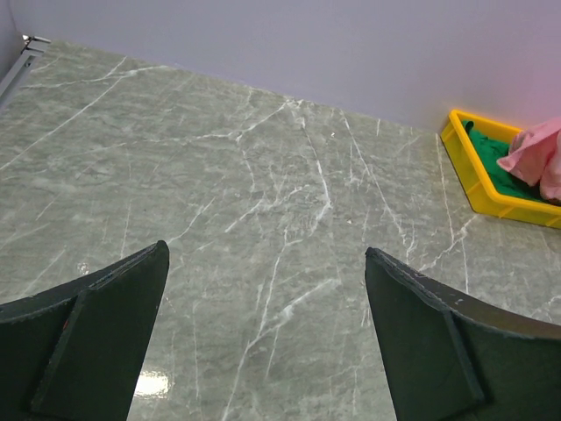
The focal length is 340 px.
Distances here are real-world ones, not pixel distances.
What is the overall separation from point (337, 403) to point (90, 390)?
0.345m

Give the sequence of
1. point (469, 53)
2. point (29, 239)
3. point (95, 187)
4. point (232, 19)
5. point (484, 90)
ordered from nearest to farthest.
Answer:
point (29, 239) < point (95, 187) < point (232, 19) < point (469, 53) < point (484, 90)

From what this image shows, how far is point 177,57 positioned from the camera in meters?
0.617

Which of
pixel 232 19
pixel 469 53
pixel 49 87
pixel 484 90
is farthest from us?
pixel 484 90

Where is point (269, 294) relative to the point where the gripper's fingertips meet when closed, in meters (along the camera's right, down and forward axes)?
(-0.006, 0.083, 0.274)

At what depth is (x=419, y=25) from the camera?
23.34 inches

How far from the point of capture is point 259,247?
457 mm

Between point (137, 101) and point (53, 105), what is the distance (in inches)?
4.53

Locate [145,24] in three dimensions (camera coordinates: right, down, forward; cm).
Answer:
(-22.3, -31.6, 56.9)

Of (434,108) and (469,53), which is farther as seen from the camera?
(434,108)

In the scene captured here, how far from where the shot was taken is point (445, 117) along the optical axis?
2.477 feet

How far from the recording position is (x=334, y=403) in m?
0.371

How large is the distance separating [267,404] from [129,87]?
51.0 cm

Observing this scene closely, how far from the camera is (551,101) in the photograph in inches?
28.95

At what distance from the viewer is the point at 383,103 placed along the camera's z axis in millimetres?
715

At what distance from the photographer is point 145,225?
1.394 ft

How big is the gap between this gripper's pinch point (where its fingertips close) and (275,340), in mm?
275

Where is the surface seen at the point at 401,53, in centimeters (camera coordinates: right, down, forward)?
(22.8, -29.5, 63.2)

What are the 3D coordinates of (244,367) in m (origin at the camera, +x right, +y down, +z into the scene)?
(-0.037, 0.165, 0.366)

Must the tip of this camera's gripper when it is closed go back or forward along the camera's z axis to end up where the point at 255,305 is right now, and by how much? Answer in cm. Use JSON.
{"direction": "forward", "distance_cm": 26.0}

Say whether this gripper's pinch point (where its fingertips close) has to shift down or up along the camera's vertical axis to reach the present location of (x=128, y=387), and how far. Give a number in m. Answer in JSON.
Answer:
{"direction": "down", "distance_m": 0.040}

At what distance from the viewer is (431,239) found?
1.867 ft

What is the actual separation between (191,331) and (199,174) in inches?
8.81

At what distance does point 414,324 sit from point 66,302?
0.091 m

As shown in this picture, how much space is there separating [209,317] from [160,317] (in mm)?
53

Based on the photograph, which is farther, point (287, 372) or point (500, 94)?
point (500, 94)

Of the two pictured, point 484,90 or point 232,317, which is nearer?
point 232,317
